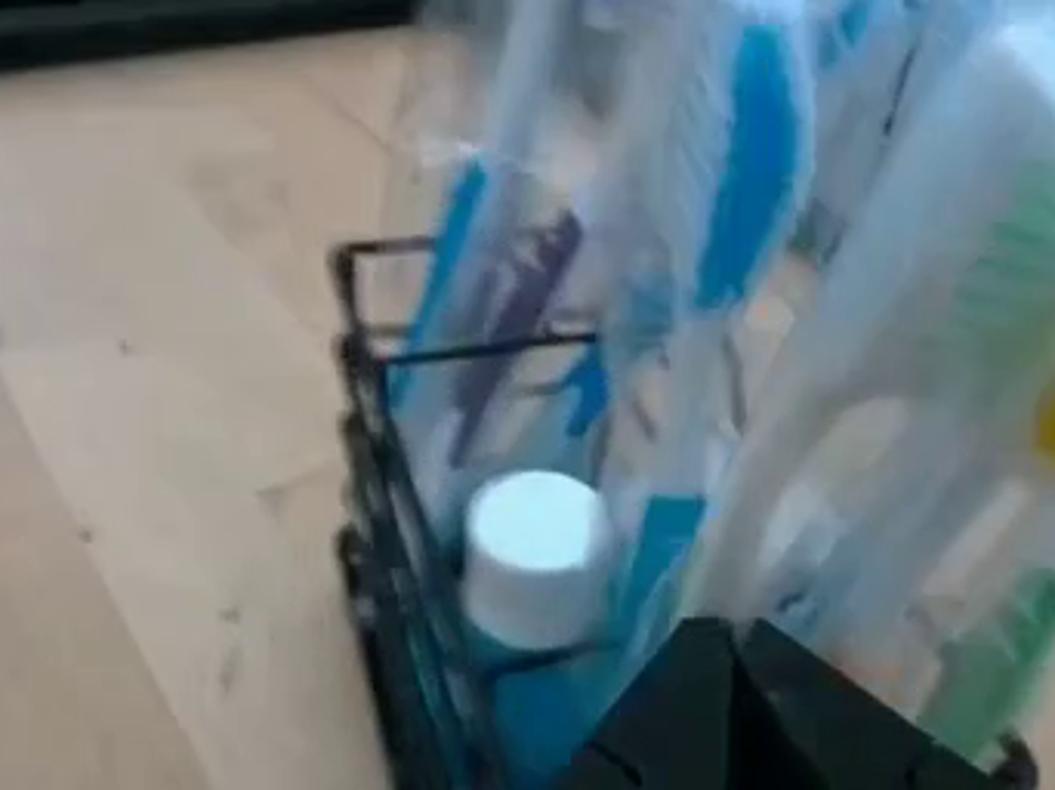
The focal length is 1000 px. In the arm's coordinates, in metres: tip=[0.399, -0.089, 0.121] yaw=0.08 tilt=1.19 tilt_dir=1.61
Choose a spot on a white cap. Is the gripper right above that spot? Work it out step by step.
White cap: pixel (535, 532)
Where the gripper would land: below the picture
Gap right in the picture: about -0.023 m
Gap up in the picture: about 0.041 m
Picture right, in the arm's axes = (cos(yaw), sin(yaw)) = (cos(0.08), sin(0.08)) = (0.997, 0.080)
Picture up, in the arm's axes = (-sin(yaw), cos(yaw)) = (-0.080, 0.997)
Move = gap right * picture right + gap up * picture up = -0.023 * (0.997, 0.080) + 0.041 * (-0.080, 0.997) = (-0.026, 0.039) m
New position = tip + move = (0.399, -0.089) + (-0.026, 0.039) = (0.373, -0.050) m
Distance to move = sqrt((-0.026)^2 + 0.039^2) = 0.047 m
Lined up (within 0.02 m)? 0.047 >= 0.02, so no
